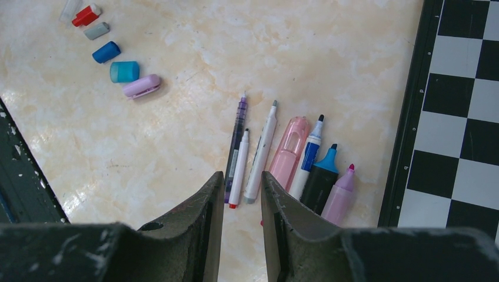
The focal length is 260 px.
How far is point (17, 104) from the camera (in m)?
0.36
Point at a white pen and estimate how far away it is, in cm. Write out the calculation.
Pixel: (267, 131)
Edges: (248, 202), (276, 101)
Size in pixels = √((276 - 248)² + (202 - 101)²) = 105 px
True size ≈ 11.0 cm
Distance from the camera = focal length × true size / size in pixels = 260 × 11.0 / 105 = 27.2 cm
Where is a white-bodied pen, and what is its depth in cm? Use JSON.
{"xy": [309, 154], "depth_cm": 25.0}
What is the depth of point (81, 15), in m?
0.33
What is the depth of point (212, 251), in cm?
9.7
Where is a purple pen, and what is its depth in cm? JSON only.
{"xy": [238, 132], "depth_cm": 27.5}
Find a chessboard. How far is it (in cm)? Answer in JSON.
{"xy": [442, 183], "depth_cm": 21.7}
